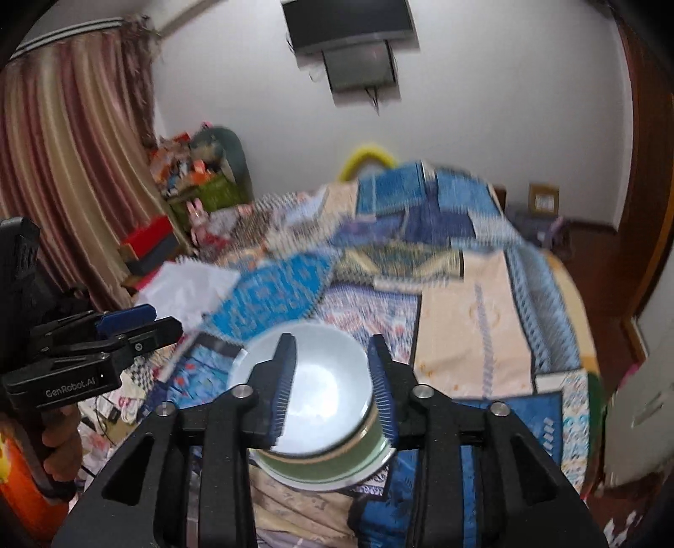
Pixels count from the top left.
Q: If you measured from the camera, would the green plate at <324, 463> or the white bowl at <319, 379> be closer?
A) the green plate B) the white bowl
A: A) the green plate
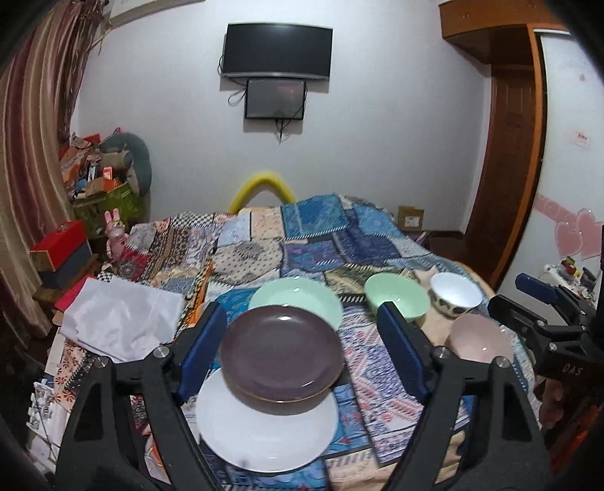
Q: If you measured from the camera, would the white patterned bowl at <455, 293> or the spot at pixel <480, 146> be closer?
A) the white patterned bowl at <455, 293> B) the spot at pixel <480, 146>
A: A) the white patterned bowl at <455, 293>
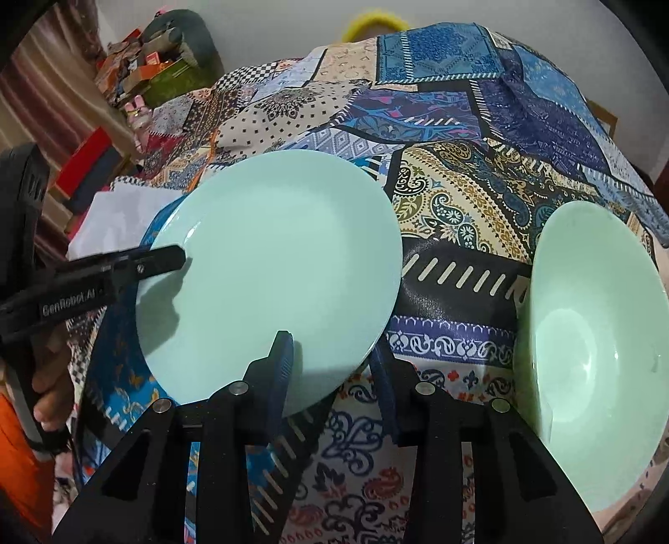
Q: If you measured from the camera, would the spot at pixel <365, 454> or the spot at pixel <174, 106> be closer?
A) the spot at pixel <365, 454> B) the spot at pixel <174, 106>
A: A) the spot at pixel <365, 454>
